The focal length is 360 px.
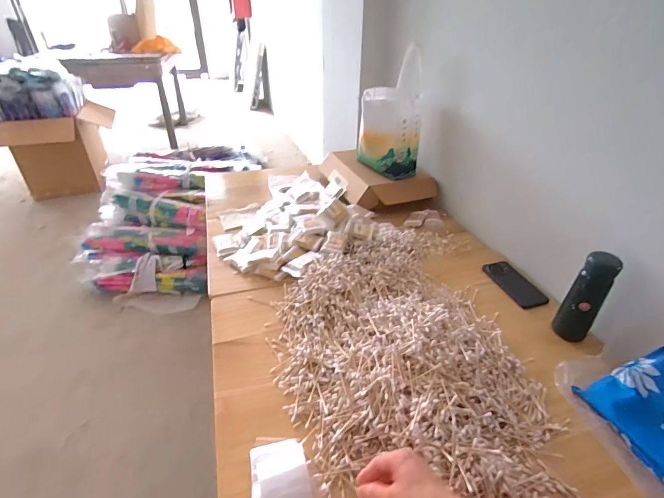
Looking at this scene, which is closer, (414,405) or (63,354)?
(414,405)

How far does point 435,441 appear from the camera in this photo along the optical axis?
487 millimetres

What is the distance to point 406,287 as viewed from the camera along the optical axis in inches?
30.15

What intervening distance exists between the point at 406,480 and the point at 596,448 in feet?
1.06

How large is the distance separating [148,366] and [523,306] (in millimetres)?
1163

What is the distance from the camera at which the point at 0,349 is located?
50.38 inches

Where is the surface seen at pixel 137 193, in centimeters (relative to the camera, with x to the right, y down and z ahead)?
(-84.2, -24.1, 155.4)

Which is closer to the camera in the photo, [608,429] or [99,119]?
[608,429]

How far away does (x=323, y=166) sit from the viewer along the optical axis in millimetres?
1260

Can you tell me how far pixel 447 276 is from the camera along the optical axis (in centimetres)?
83.6

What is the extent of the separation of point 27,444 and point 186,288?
650 mm

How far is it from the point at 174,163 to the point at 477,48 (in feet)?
4.45

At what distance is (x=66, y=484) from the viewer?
0.92m

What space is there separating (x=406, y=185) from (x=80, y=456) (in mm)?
1180

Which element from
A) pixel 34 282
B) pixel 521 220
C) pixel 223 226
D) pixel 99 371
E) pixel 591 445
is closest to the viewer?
pixel 591 445

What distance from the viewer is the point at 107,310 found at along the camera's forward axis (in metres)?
1.40

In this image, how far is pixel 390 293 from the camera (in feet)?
2.46

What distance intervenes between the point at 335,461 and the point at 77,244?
1659mm

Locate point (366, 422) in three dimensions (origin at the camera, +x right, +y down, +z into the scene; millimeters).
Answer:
(52, 260, 536)

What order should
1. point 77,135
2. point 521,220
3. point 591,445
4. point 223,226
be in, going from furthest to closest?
point 77,135 → point 223,226 → point 521,220 → point 591,445

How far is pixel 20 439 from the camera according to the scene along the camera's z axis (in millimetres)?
1016

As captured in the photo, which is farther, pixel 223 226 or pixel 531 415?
pixel 223 226

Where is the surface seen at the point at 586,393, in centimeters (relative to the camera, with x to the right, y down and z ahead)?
(39.9, 22.7, 56.2)
